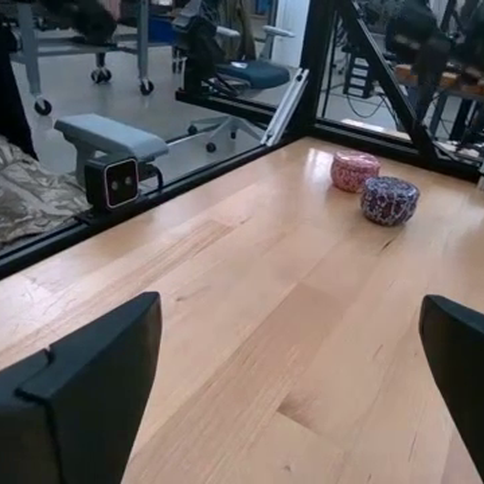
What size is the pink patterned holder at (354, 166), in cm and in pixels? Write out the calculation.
Actual size ≈ 5.8 cm
Edge pixels: (331, 172), (378, 172)
Apparent size = 378 - 331 = 47 px
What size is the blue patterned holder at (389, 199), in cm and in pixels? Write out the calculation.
Actual size ≈ 5.9 cm
Edge pixels: (362, 201), (417, 201)
Apparent size = 417 - 362 = 55 px
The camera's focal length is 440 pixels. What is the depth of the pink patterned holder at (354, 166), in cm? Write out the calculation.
Distance = focal length × actual size / apparent size = 440 × 5.8 / 47 = 54.3 cm
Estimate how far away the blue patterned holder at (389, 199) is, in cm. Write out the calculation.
Distance = focal length × actual size / apparent size = 440 × 5.9 / 55 = 47.2 cm
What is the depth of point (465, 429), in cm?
8.8
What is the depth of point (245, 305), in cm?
33.9
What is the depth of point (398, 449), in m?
0.243
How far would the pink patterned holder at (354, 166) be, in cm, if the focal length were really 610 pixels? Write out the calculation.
Distance = focal length × actual size / apparent size = 610 × 5.8 / 47 = 75.3 cm
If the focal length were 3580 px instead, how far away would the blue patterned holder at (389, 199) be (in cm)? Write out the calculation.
Distance = focal length × actual size / apparent size = 3580 × 5.9 / 55 = 384.0 cm
